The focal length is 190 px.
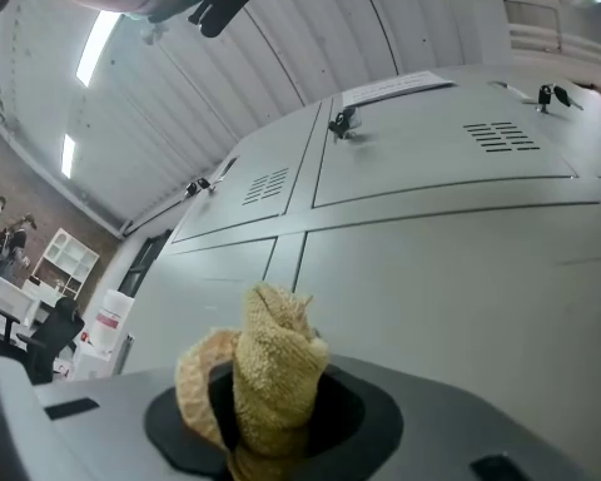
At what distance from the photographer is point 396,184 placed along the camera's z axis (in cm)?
16.0

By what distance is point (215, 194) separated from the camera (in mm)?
353

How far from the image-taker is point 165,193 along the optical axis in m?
2.518

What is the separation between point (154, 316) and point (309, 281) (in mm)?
225

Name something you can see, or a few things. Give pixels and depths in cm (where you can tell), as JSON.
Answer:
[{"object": "door", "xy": [468, 282]}, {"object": "cloth", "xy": [266, 402], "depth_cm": 5.9}]

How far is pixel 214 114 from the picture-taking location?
1.504 metres

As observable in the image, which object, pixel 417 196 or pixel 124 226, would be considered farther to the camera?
pixel 124 226

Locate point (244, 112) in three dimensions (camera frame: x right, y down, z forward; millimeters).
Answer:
(-461, -1142, 1479)

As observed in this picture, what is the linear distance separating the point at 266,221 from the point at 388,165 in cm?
14.1

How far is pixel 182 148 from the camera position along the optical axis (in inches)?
71.91

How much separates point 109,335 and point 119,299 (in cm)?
27.1

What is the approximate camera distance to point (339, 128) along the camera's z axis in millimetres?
214

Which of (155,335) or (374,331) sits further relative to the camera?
(155,335)

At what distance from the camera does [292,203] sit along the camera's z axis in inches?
8.23

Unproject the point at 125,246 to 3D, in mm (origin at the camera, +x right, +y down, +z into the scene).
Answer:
(-3650, 28, 3042)

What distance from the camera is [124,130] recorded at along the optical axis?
5.207 ft

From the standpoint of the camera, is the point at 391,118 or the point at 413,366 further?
the point at 391,118

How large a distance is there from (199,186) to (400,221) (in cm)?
38.7
